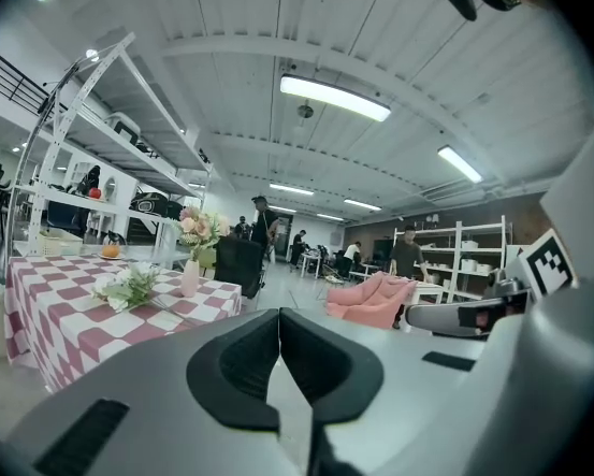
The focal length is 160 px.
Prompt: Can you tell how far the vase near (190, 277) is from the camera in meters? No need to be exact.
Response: It's about 0.5 m away.

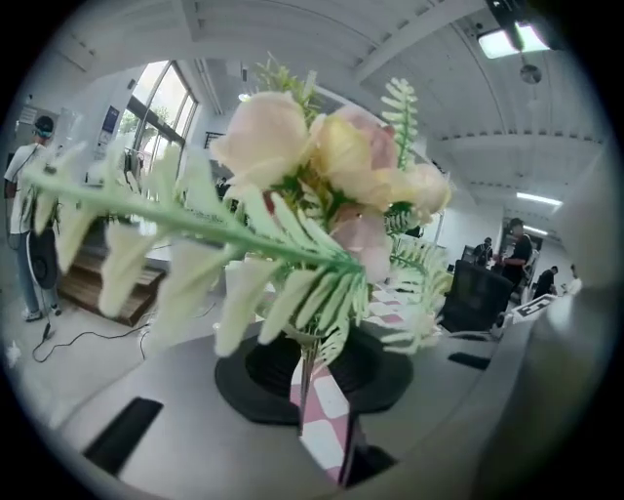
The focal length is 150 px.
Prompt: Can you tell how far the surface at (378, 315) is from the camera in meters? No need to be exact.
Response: It's about 0.4 m away.

